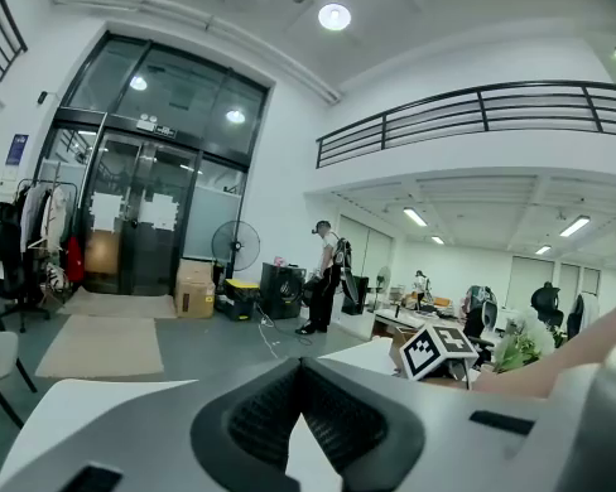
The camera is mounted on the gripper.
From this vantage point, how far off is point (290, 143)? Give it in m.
3.86 m
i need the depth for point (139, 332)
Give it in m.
1.52 m
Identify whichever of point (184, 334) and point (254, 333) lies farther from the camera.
point (254, 333)
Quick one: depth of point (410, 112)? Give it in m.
2.68 m
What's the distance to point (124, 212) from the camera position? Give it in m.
2.27 m
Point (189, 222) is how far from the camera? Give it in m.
2.99 m
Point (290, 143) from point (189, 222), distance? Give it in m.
2.59 m
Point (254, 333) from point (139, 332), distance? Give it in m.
1.38 m
